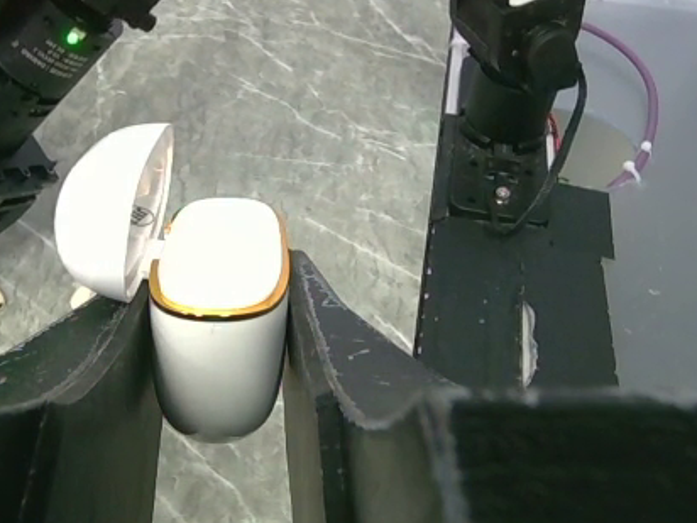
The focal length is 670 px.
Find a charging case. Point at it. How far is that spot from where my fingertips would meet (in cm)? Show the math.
Where the fingertips would meet: at (230, 262), depth ≈ 14.9 cm
Charging case: at (215, 264), depth ≈ 10.8 cm
Forward = object depth - fingertip depth = 10.8 - 14.9 = -4.1 cm
Right of the fingertips ≈ -0.1 cm
Down from the fingertips ≈ -0.4 cm
Total distance = √(forward² + right² + down²) = √((-4.1)² + (-0.1)² + (-0.4)²) = 4.1 cm
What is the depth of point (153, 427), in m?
0.120
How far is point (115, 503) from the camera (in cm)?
8.8
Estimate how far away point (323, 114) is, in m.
0.568
